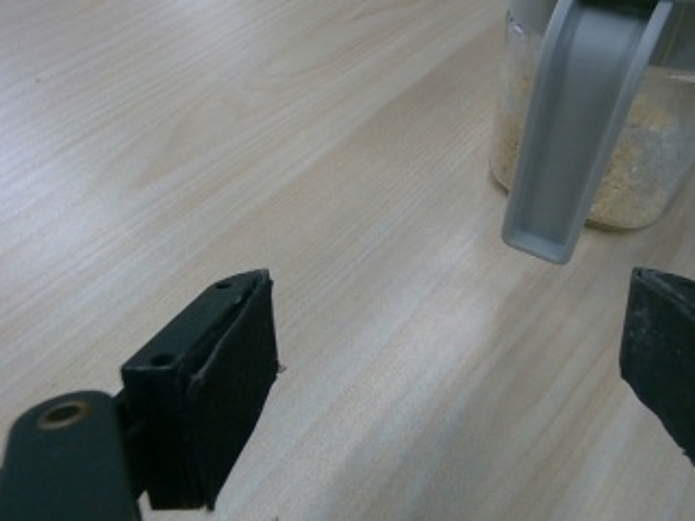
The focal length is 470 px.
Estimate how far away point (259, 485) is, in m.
0.131
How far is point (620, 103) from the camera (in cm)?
10.7
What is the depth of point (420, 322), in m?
0.159
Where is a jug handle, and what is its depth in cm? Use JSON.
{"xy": [600, 37], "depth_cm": 10.4}
